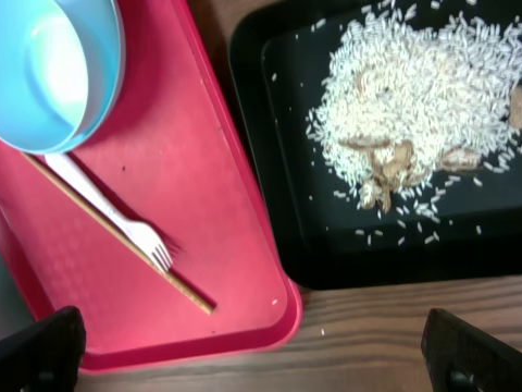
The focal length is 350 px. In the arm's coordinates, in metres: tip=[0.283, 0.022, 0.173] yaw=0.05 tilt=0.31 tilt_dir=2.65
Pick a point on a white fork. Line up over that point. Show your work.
White fork: pixel (137, 230)
Spot straight below the gripper: (320, 180)
Offset right in the picture ≈ -0.160 m
Offset up in the picture ≈ -0.057 m
Picture right, in the arm's axes = (cos(yaw), sin(yaw)) = (cos(0.05), sin(0.05)) = (0.999, 0.050)
Picture up, in the arm's axes = (-sin(yaw), cos(yaw)) = (-0.050, 0.999)
Move = offset right × picture right + offset up × picture up = -0.160 × (0.999, 0.050) + (-0.057) × (-0.050, 0.999) = (-0.157, -0.065) m
Target = tip + move = (0.283, 0.022) + (-0.157, -0.065) = (0.126, -0.043) m
Distance to move = √((-0.157)² + (-0.065)²) = 0.170 m
Already lined up (within 0.02 m)? 0.170 ≥ 0.02, so no
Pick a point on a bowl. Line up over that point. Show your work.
Bowl: pixel (37, 64)
Spot straight below the gripper: (320, 180)
Offset right in the picture ≈ -0.247 m
Offset up in the picture ≈ 0.086 m
Picture right, in the arm's axes = (cos(yaw), sin(yaw)) = (cos(0.05), sin(0.05)) = (0.999, 0.050)
Picture up, in the arm's axes = (-sin(yaw), cos(yaw)) = (-0.050, 0.999)
Move = offset right × picture right + offset up × picture up = -0.247 × (0.999, 0.050) + 0.086 × (-0.050, 0.999) = (-0.251, 0.074) m
Target = tip + move = (0.283, 0.022) + (-0.251, 0.074) = (0.032, 0.096) m
Distance to move = √((-0.251)² + 0.074²) = 0.262 m
Already lined up (within 0.02 m)? 0.262 ≥ 0.02, so no
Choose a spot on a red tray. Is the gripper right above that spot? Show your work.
Red tray: pixel (163, 158)
Spot straight below the gripper: (320, 180)
Offset right in the picture ≈ -0.132 m
Offset up in the picture ≈ 0.010 m
Picture right, in the arm's axes = (cos(yaw), sin(yaw)) = (cos(0.05), sin(0.05)) = (0.999, 0.050)
Picture up, in the arm's axes = (-sin(yaw), cos(yaw)) = (-0.050, 0.999)
Move = offset right × picture right + offset up × picture up = -0.132 × (0.999, 0.050) + 0.010 × (-0.050, 0.999) = (-0.132, 0.003) m
Target = tip + move = (0.283, 0.022) + (-0.132, 0.003) = (0.151, 0.025) m
Distance to move = √((-0.132)² + 0.003²) = 0.132 m
Lined up (within 0.02 m)? 0.132 ≥ 0.02, so no
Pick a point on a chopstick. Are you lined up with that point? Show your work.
Chopstick: pixel (62, 185)
Spot straight below the gripper: (320, 180)
Offset right in the picture ≈ -0.239 m
Offset up in the picture ≈ -0.021 m
Picture right, in the arm's axes = (cos(yaw), sin(yaw)) = (cos(0.05), sin(0.05)) = (0.999, 0.050)
Picture up, in the arm's axes = (-sin(yaw), cos(yaw)) = (-0.050, 0.999)
Move = offset right × picture right + offset up × picture up = -0.239 × (0.999, 0.050) + (-0.021) × (-0.050, 0.999) = (-0.238, -0.033) m
Target = tip + move = (0.283, 0.022) + (-0.238, -0.033) = (0.045, -0.011) m
Distance to move = √((-0.238)² + (-0.033)²) = 0.240 m
Lined up (within 0.02 m)? 0.240 ≥ 0.02, so no
